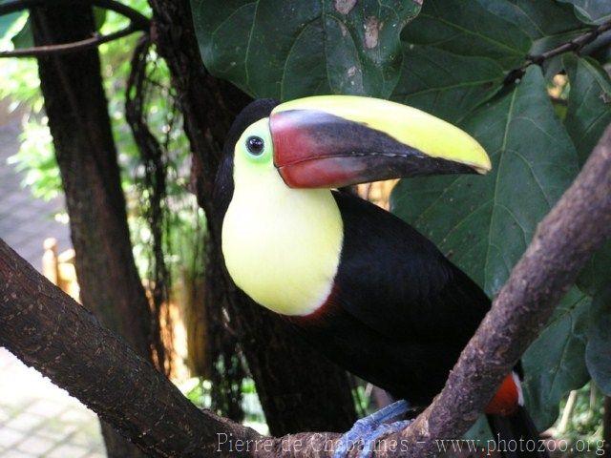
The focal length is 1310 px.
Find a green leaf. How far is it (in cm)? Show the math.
Pixel: (496, 195)
Edges: (451, 258), (548, 97)
Span in pixels = √((548 - 451)² + (258 - 97)²) = 188 px
True span ≈ 14.0 cm
Depth = focal length · true span / span in pixels = 1310 · 14.0 / 188 = 97.6 cm
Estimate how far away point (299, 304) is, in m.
0.877
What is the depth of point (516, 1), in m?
0.998
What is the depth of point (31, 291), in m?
0.772
